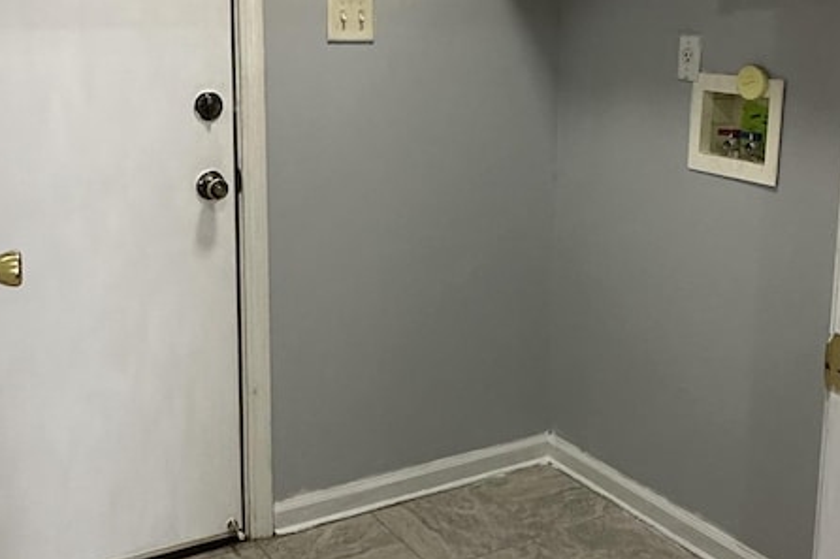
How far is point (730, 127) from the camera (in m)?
2.250
